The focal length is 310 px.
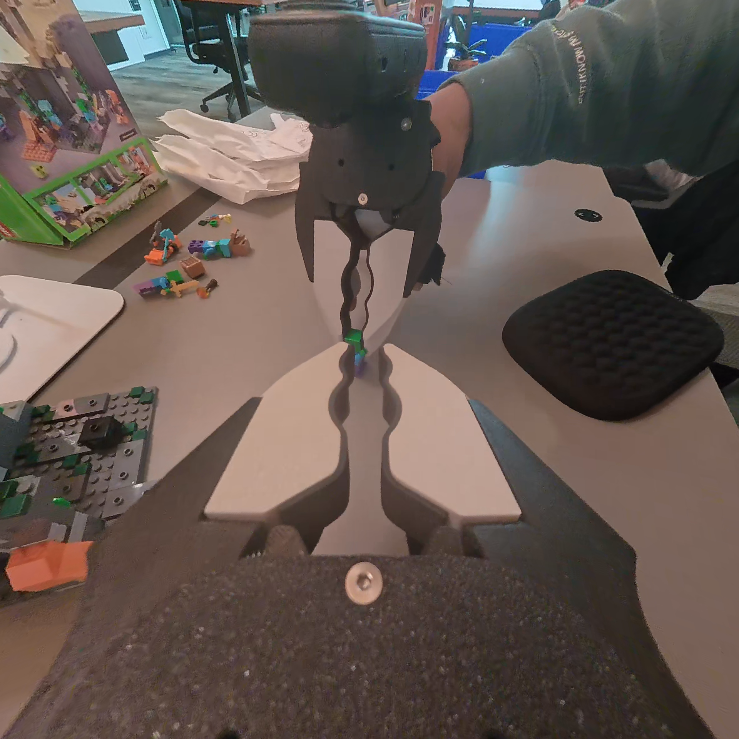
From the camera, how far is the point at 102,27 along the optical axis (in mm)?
1286

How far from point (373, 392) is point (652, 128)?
0.935 ft

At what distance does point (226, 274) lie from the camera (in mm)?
337

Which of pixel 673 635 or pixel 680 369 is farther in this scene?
pixel 680 369

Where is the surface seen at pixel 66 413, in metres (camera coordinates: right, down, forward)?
(-0.220, 0.032, 0.225)

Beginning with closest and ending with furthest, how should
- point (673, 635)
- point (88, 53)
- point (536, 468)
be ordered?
1. point (536, 468)
2. point (673, 635)
3. point (88, 53)

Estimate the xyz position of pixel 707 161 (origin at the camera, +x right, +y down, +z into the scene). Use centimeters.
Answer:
(27.4, -16.8, 25.1)

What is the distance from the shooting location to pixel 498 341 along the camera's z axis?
0.282m

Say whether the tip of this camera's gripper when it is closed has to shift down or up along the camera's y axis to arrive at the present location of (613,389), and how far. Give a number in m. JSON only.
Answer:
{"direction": "down", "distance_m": 0.024}

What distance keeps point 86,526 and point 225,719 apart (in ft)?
0.657

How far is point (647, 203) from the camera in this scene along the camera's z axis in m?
0.692

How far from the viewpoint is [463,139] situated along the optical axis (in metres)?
0.220

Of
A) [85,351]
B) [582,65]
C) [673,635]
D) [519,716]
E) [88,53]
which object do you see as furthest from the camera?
[88,53]

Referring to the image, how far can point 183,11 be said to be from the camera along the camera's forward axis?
7.836ft

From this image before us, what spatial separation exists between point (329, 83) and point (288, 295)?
0.229m

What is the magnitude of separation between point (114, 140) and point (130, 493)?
451 millimetres

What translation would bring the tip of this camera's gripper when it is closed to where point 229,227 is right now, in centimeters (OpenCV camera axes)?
(-17.8, -17.3, 25.3)

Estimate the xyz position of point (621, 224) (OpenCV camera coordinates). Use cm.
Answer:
(33.5, -19.3, 41.2)

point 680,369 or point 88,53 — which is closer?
point 680,369

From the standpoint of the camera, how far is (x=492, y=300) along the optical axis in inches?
12.49

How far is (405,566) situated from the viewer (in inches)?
2.01

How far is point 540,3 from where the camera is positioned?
1.431 m

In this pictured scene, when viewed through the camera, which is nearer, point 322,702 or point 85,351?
point 322,702

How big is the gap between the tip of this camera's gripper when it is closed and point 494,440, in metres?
0.076

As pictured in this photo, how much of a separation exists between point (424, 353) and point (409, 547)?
152mm

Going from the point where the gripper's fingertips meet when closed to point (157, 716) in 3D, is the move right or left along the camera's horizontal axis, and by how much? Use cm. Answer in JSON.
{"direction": "left", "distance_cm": 2.4}

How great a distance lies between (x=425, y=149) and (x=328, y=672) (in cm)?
20.7
